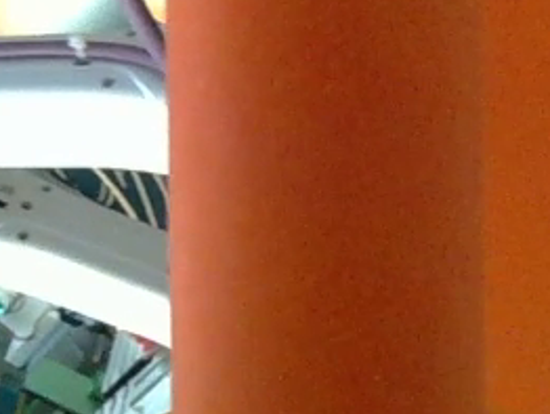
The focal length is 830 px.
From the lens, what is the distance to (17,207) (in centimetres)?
44.8

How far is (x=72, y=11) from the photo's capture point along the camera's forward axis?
2.491 feet

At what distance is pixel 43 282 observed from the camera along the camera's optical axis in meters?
0.458

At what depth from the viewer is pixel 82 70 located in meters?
0.362

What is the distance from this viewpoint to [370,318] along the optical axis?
0.052 m

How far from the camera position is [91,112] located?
0.360 metres

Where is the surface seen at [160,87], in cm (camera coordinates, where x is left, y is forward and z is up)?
(4.8, 35.1, 5.1)

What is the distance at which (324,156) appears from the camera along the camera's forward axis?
0.169 feet

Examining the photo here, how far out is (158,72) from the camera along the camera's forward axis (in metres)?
0.356

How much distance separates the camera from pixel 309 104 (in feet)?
0.169

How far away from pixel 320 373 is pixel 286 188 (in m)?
0.011

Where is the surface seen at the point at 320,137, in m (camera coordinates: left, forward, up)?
(-0.003, 0.051, 0.004)

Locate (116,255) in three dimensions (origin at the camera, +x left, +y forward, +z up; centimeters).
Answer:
(8.7, 46.5, -2.6)
